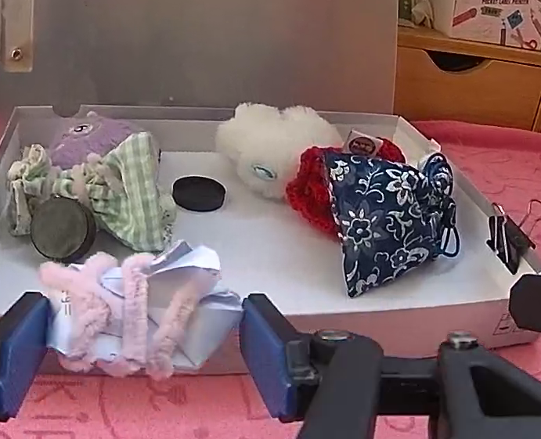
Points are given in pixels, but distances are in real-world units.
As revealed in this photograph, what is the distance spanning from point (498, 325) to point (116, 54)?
0.316m

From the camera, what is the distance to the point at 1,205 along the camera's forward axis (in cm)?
30.8

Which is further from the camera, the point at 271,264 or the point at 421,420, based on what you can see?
the point at 271,264

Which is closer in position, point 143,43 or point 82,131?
point 82,131

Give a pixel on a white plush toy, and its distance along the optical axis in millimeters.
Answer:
(271, 143), 372 millimeters

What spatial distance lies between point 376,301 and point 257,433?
11.2cm

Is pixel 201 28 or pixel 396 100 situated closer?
pixel 201 28

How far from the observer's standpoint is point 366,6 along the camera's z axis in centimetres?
44.7

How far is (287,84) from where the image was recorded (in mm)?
450

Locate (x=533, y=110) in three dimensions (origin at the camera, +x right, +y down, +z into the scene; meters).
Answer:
(0.279, -0.105, 0.562)

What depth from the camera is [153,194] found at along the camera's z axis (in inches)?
11.50

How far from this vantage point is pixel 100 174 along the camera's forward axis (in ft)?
0.971

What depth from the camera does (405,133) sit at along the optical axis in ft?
1.485

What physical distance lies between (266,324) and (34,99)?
1.095 feet

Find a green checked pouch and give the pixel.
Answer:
[131,188]

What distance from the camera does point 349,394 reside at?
8.8 cm

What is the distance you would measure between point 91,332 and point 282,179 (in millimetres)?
241

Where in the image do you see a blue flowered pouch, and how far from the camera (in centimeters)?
(381, 217), 30.8 centimeters

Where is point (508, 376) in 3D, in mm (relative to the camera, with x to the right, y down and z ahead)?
(41, 27, 92)

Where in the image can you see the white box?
[381,304]

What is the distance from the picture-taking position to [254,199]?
38.1 cm
